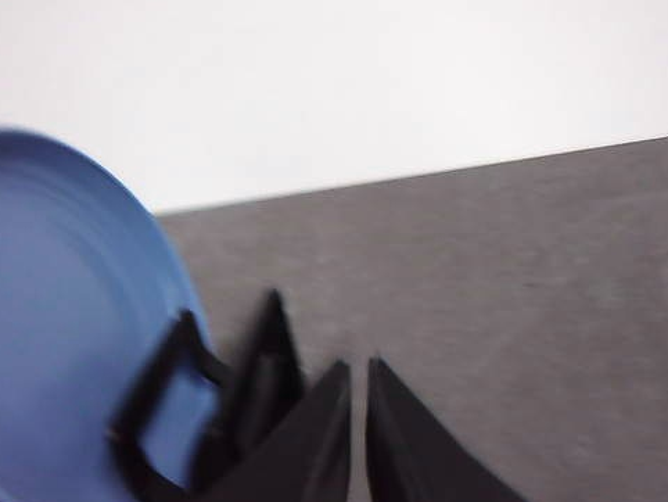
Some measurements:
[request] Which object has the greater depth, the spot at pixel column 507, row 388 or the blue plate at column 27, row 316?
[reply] the spot at pixel column 507, row 388
